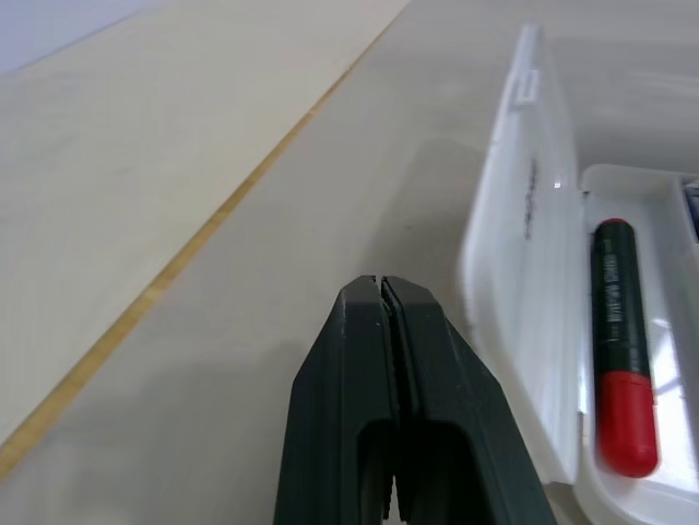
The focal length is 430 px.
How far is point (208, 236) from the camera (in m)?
0.25
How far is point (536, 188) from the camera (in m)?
0.16
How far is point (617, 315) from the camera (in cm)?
18.0
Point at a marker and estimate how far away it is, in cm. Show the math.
Position in the image: (623, 369)
Opposite edges: (594, 350), (645, 346)
Size in the image = √((645 - 594)² + (350 - 346)²) = 51 px
Physical size ≈ 1.9 cm
Distance = focal length × physical size / size in the image = 430 × 1.9 / 51 = 16.0 cm
